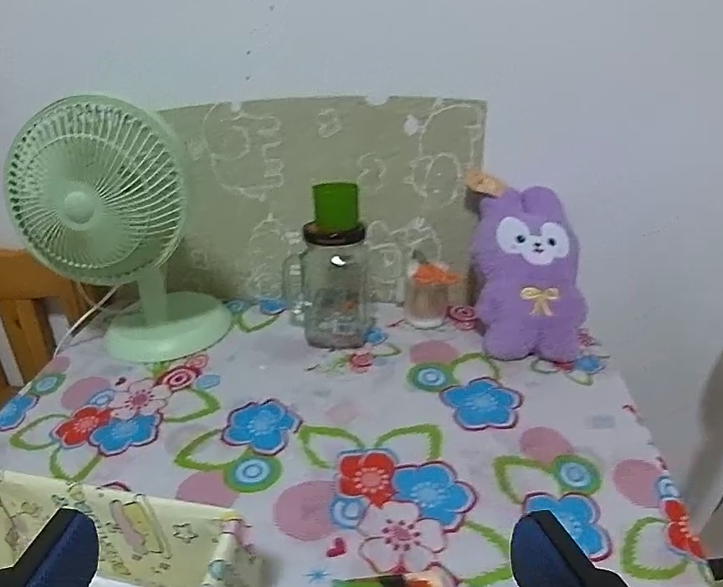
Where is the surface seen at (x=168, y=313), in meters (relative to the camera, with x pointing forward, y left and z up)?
(0.655, 0.256, -0.023)

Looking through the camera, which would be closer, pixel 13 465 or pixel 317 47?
pixel 13 465

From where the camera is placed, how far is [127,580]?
271 millimetres

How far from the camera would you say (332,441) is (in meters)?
0.452

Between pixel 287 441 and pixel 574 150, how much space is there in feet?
1.694

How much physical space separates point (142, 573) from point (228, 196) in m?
0.529

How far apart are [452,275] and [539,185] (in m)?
0.188

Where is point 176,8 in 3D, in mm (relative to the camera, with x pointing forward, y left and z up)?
(587, 231, 393)

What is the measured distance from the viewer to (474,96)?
619mm

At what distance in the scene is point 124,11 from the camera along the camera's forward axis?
1.924ft

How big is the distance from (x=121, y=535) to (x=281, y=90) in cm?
55.6

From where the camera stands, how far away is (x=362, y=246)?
22.74 inches

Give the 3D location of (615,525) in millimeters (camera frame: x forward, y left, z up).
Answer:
(349, -211, -176)

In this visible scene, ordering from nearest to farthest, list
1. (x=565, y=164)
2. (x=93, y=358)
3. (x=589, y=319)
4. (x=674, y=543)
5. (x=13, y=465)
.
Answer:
(x=674, y=543)
(x=13, y=465)
(x=93, y=358)
(x=565, y=164)
(x=589, y=319)

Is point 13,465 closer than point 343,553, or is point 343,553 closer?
point 343,553

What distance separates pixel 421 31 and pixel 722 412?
80.2 cm

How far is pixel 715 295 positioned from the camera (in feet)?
2.246

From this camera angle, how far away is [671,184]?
24.89 inches

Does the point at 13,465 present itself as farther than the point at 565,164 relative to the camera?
No

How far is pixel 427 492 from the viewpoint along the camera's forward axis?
391mm

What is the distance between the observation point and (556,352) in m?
0.572

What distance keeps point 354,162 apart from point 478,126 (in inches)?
6.66

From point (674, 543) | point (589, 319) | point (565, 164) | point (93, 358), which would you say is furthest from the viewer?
point (589, 319)
